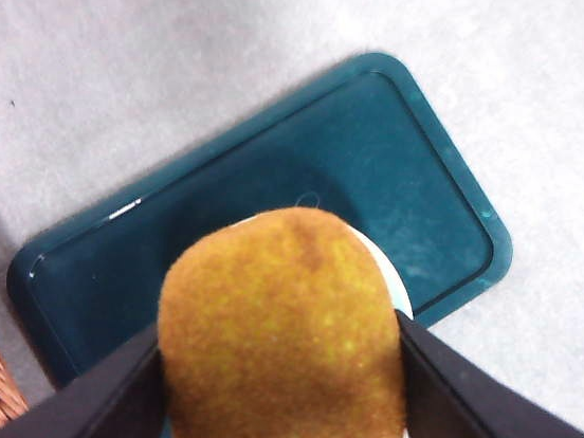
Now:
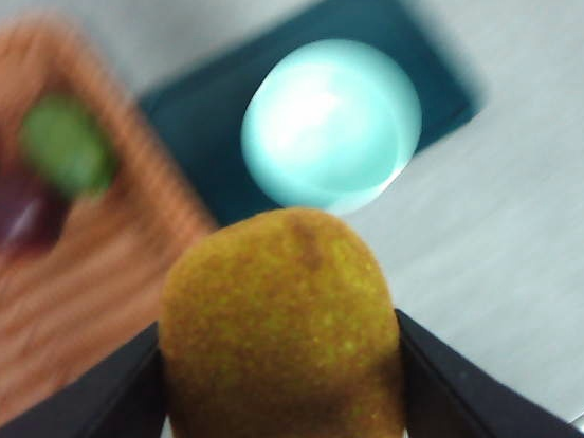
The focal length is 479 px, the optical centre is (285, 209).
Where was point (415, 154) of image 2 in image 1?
hidden
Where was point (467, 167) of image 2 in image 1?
[479, 353]
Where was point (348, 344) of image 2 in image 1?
moved
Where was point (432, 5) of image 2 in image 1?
[434, 115]
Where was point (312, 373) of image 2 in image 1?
moved
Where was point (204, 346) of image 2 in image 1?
moved
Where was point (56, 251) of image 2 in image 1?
out of view
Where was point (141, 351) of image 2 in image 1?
on the gripper
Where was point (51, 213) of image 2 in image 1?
out of view
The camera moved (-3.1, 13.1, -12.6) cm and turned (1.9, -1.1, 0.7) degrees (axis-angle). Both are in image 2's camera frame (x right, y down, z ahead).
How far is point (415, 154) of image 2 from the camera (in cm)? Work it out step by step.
Match in image 1: hidden, so can't triangulate
Depth ≈ 41.1 cm
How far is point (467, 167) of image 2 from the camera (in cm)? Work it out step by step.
Match in image 1: (479, 353)
Lens distortion: small
Corrected for the turn = (479, 353) rotated by (-1.9, 1.1, -0.7) degrees = (494, 369)
Shift in y = 369 - 167 = 202 px
Pixels from centre = 369 - 209 = 160 px
Depth = (focal length · move down - pixels from centre · move ahead) / shift = (479 · 13.1 - 160 · (-12.6)) / 202 = (6274.9 - (-2016)) / 202 = 8290.9 / 202 = 41.0 cm
